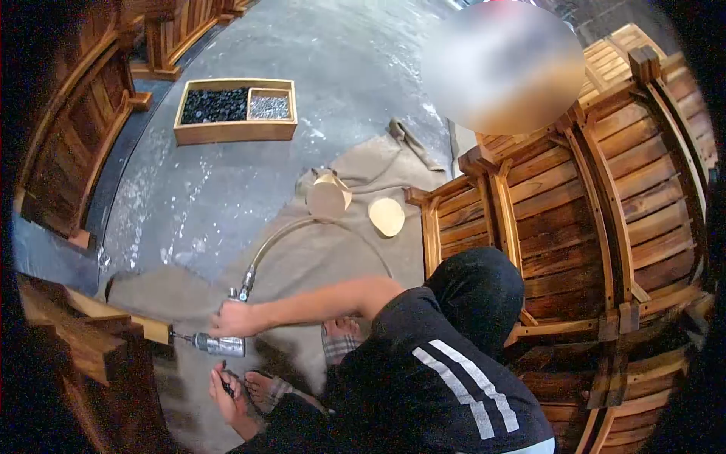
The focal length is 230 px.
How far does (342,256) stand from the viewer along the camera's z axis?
63.6 centimetres

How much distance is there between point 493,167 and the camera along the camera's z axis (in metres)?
0.57

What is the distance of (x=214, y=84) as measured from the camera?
0.51 metres

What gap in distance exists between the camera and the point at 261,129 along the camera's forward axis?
0.57m

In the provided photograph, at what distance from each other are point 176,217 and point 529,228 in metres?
0.90

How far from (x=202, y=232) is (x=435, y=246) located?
2.358ft

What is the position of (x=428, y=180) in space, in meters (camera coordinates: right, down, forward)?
(0.239, -0.166, 0.917)

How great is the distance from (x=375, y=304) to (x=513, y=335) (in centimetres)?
36.7

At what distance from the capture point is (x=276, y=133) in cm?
59.9

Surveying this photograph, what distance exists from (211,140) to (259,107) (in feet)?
0.57

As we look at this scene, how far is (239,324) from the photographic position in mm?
381

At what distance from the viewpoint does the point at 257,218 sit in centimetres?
54.9

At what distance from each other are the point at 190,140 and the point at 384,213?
2.052 ft

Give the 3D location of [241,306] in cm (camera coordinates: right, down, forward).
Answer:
(-25.3, 16.9, 38.6)

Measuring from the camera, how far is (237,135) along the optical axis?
543 mm

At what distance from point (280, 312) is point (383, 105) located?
0.92 m

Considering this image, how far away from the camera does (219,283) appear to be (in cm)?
45.3

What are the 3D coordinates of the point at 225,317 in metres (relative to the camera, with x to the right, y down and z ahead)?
(-0.295, 0.198, 0.380)
